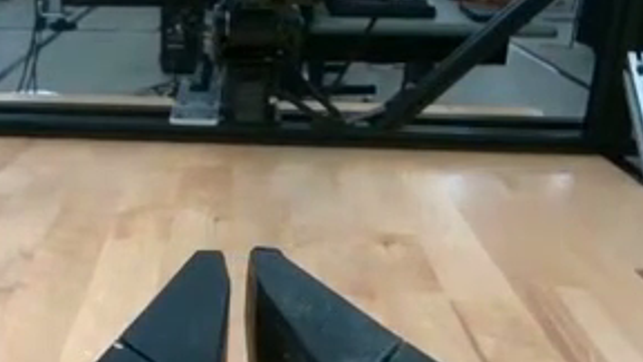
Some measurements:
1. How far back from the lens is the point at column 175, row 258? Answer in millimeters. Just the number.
504
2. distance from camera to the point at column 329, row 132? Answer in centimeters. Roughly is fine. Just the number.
75
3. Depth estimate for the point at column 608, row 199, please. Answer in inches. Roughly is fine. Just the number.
27
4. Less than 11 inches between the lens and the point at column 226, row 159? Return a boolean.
False
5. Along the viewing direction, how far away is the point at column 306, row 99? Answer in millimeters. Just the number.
813
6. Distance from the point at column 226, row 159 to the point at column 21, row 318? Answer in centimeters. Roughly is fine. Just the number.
32
